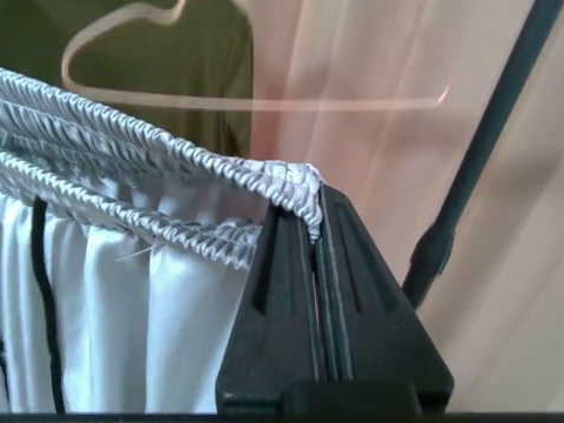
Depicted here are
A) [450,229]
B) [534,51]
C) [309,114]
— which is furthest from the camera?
[309,114]

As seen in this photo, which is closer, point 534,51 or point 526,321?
point 534,51

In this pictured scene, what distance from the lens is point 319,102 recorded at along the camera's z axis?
1.988ft

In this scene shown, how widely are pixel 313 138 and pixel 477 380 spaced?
55.7 cm

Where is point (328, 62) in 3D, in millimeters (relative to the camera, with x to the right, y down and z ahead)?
(70, -224, 571)

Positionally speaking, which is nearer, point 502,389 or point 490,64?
point 490,64

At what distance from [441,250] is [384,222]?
18.1 cm

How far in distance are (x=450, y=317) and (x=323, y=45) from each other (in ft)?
1.69

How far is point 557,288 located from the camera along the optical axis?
59.0 cm

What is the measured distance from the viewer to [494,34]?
1.573ft

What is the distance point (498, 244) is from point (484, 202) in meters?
0.08

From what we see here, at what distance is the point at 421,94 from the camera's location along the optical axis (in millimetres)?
542

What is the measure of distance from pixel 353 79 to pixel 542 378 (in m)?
0.62

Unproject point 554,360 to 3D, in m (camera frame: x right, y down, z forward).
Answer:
(0.467, 0.255, 0.645)

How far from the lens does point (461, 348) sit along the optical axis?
0.70 m

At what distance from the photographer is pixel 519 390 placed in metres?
0.70

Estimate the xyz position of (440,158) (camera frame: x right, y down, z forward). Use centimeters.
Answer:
(23.8, -8.1, 57.1)

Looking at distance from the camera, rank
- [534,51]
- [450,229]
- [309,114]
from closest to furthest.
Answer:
[534,51] → [450,229] → [309,114]

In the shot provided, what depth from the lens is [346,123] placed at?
0.60 metres

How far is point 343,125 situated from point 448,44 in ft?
0.60

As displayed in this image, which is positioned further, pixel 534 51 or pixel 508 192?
pixel 508 192

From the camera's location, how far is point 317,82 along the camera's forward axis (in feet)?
1.94

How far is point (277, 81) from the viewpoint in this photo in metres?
0.61
